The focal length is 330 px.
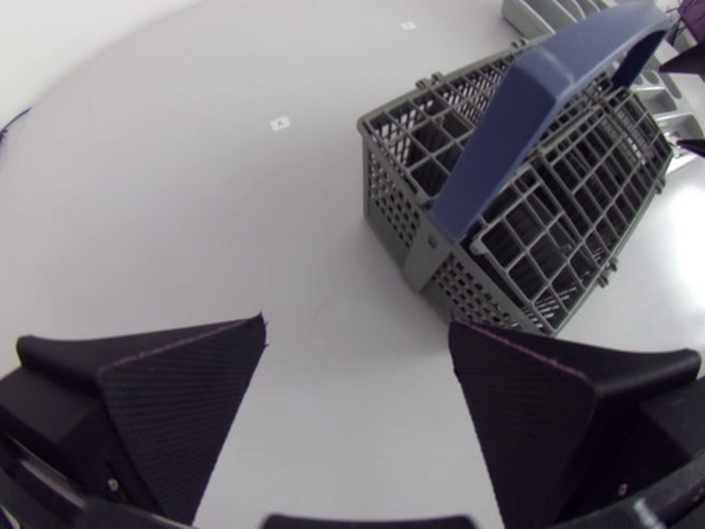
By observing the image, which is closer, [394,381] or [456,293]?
[456,293]

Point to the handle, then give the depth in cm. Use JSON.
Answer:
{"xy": [545, 103], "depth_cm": 6.7}

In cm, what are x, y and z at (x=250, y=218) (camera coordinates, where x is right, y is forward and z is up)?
(-9.0, 28.1, 4.0)

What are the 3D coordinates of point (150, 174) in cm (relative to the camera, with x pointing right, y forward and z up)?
(-21.7, 29.9, 9.2)

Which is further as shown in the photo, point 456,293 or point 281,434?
point 281,434

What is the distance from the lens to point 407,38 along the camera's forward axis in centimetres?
34.9

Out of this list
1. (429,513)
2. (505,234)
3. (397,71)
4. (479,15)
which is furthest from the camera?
(479,15)

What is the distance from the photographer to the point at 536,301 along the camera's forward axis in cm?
13.7

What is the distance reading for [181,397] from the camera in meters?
0.062

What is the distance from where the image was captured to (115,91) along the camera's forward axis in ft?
1.135

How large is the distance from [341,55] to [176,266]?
298 millimetres

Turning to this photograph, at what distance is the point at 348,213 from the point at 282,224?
57 millimetres

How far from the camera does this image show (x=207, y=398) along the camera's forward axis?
0.238ft

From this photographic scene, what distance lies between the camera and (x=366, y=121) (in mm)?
164

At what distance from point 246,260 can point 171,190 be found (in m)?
0.118

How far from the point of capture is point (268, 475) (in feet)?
0.724

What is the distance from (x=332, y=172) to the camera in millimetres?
292

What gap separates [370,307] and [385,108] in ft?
0.492

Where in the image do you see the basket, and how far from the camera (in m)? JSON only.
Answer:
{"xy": [528, 190], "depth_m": 0.142}
